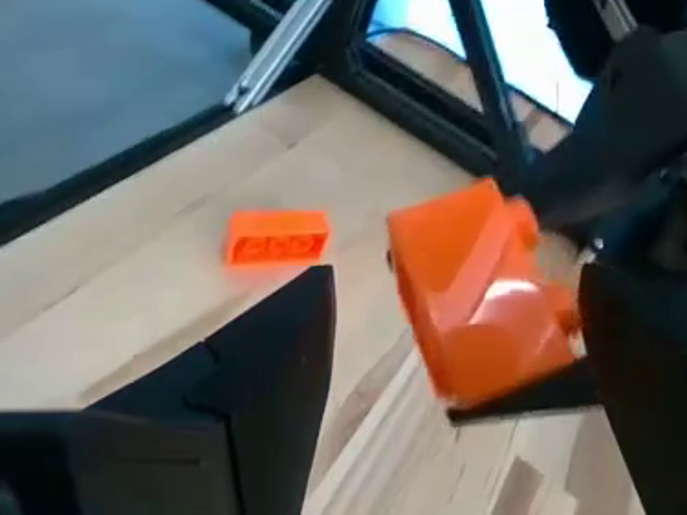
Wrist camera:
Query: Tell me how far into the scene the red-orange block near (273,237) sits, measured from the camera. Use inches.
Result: 15.1 inches
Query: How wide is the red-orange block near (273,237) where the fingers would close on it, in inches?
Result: 1.4 inches
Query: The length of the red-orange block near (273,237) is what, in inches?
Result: 2.6 inches
